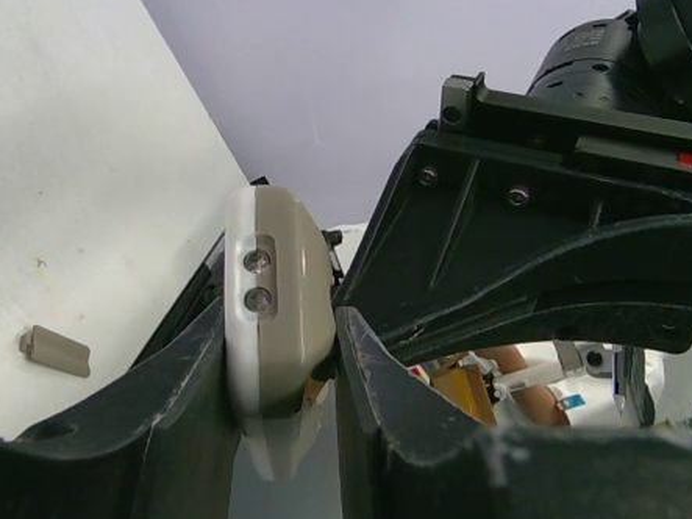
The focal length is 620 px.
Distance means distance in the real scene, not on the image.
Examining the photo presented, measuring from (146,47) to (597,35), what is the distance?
576mm

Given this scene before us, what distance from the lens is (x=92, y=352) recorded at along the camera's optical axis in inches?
17.48

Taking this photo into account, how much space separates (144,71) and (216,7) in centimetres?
15.0

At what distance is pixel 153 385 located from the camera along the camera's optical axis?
91 mm

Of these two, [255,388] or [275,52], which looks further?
[275,52]

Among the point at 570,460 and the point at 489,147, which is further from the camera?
the point at 489,147

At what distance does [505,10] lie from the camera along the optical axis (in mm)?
741

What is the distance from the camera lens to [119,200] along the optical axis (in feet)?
1.787

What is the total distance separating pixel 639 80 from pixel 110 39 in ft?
1.838

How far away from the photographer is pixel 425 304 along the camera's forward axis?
175 millimetres

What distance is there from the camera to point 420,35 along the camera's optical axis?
760 millimetres

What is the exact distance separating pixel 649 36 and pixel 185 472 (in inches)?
9.16

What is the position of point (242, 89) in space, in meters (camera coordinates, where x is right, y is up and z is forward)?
(-0.138, 0.226, 0.808)

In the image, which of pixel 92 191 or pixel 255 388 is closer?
pixel 255 388

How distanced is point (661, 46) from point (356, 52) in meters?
0.584

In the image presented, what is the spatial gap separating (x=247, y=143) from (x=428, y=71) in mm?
261

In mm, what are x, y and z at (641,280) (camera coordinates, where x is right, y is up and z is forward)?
(90, -6, 193)

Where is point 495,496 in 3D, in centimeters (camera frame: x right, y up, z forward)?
(0.8, -1.2, 3.2)

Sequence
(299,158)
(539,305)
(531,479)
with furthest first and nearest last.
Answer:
(299,158), (539,305), (531,479)

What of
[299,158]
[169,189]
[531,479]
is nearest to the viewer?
[531,479]

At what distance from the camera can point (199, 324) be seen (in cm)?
12.4

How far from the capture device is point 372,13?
75.3cm

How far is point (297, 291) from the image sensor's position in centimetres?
11.6
